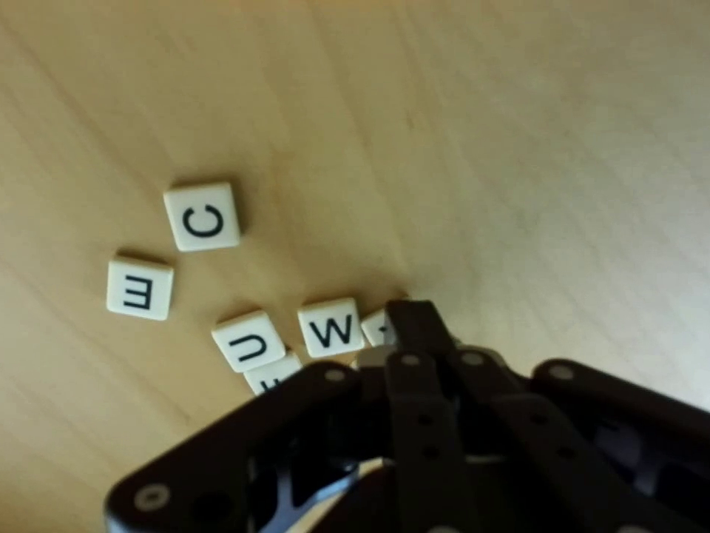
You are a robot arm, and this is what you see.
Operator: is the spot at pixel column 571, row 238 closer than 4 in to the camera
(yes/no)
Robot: No
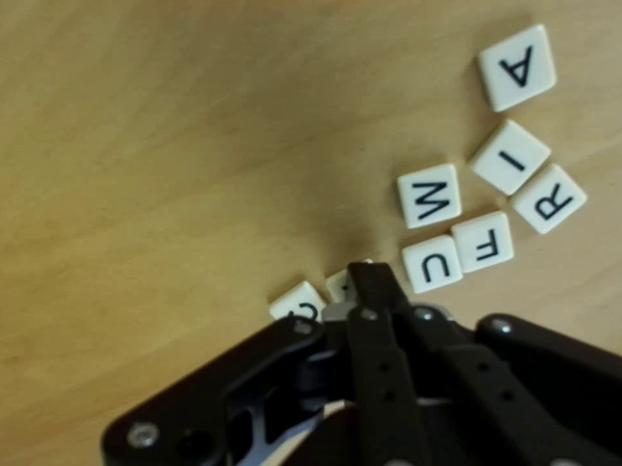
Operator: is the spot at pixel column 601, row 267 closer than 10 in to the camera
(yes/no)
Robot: Yes
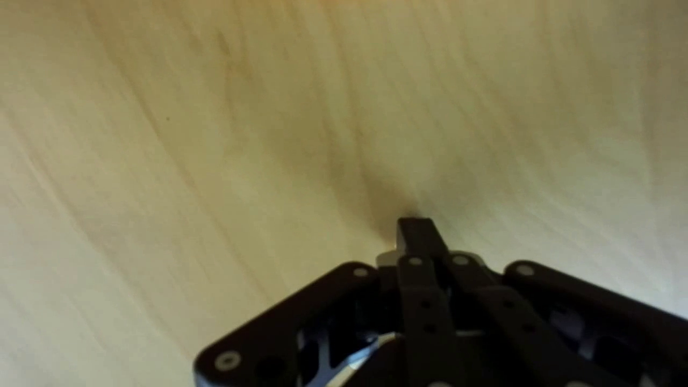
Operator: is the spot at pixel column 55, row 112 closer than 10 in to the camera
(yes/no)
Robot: Yes
